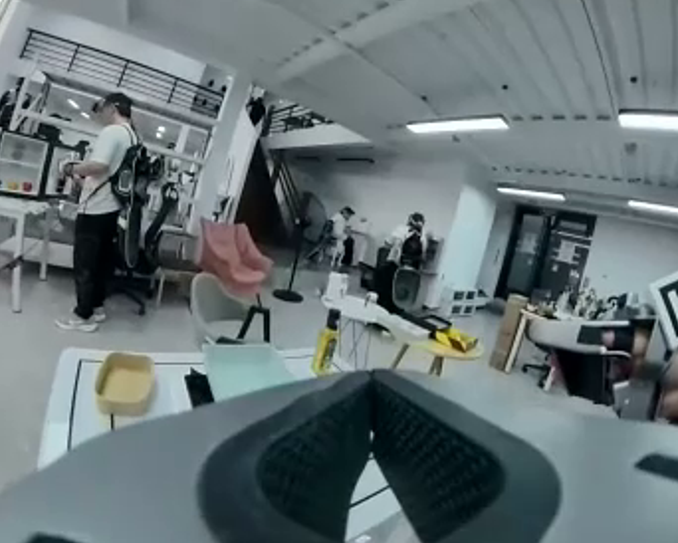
### is the spot at pixel (538, 135) nearer to camera compared to the spot at pixel (389, 163)
Answer yes or no.
Yes.

### Taking depth into account, what's the distance between the spot at pixel (445, 153) and the spot at pixel (538, 135)?
~1.74 m.

### Where along the depth axis is the spot at pixel (236, 264), counting from the camera?
~3.06 m.

### I'd like the distance from the camera to the spot at pixel (445, 153).
~4.50 m.

### Who's farther from the camera here, the spot at pixel (454, 220) or the spot at pixel (143, 264)?
The spot at pixel (454, 220).

